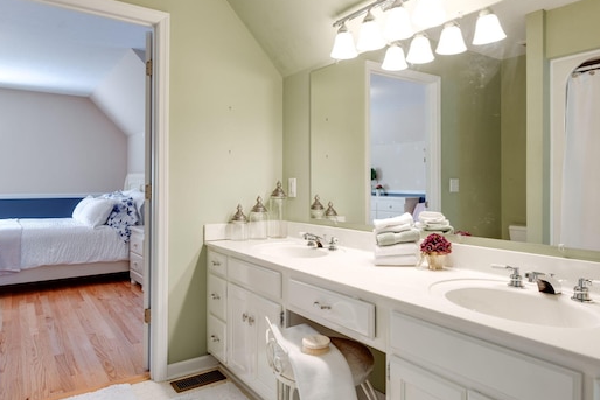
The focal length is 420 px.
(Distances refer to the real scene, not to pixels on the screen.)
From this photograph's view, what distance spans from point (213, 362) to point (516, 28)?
2.38m

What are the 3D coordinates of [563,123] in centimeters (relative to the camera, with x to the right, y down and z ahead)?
(91, -27, 141)

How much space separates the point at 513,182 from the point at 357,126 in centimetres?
99

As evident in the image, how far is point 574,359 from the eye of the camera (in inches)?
34.4

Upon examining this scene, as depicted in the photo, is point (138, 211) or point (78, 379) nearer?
point (78, 379)

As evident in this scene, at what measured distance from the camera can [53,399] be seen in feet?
7.47

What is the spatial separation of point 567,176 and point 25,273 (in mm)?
4982

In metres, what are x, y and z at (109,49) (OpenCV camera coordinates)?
(-2.02, -1.60, 4.41)

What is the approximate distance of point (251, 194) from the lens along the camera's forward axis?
2752 mm

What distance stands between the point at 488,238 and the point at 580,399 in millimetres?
850

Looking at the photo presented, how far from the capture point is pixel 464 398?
3.63ft

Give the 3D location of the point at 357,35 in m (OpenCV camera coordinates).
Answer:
(0.31, -0.89, 2.21)

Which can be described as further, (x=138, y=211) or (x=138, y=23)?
(x=138, y=211)

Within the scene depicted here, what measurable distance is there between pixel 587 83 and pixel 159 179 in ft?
6.77

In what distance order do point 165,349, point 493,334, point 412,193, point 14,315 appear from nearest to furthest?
point 493,334 < point 412,193 < point 165,349 < point 14,315

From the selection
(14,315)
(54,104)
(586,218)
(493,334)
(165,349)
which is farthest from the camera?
(54,104)

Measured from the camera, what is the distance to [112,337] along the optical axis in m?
3.20

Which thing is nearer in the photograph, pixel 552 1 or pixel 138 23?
pixel 552 1

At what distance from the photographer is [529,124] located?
1521 millimetres

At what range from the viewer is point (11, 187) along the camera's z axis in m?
6.40

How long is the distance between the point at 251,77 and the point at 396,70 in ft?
3.49

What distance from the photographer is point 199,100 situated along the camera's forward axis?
2.52 meters

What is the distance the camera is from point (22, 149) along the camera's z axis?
6.45 metres
